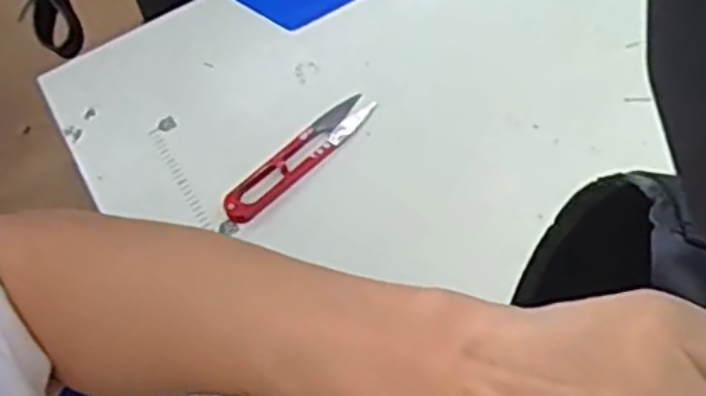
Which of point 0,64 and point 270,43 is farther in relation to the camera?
point 0,64

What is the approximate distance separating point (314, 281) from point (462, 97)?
11.76 inches

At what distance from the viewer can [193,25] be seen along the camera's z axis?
0.61 meters

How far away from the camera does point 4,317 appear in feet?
1.03

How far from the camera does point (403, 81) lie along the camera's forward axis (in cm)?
56.2

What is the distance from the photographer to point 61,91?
23.64 inches

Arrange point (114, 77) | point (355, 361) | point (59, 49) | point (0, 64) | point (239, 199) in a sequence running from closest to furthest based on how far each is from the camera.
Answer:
1. point (355, 361)
2. point (239, 199)
3. point (114, 77)
4. point (59, 49)
5. point (0, 64)

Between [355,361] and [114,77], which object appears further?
[114,77]

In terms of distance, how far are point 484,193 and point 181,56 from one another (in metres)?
0.23

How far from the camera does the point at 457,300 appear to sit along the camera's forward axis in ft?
0.83

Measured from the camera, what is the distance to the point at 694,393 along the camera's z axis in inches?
6.98

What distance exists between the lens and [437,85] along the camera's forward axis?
1.827ft

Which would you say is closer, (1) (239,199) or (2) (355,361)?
(2) (355,361)

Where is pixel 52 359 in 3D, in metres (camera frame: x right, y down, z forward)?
(-0.116, 0.062, 0.327)

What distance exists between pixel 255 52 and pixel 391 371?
0.38m

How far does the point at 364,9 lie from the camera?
1.979ft

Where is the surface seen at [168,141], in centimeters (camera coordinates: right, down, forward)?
(-12.4, -3.8, 56.8)

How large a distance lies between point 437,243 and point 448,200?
0.104ft

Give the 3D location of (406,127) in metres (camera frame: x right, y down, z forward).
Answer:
(0.036, -0.047, 0.555)

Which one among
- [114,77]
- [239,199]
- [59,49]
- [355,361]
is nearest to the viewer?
[355,361]

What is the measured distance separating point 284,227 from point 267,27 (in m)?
0.16

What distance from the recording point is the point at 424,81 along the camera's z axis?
55.7 centimetres

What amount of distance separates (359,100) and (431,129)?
52mm
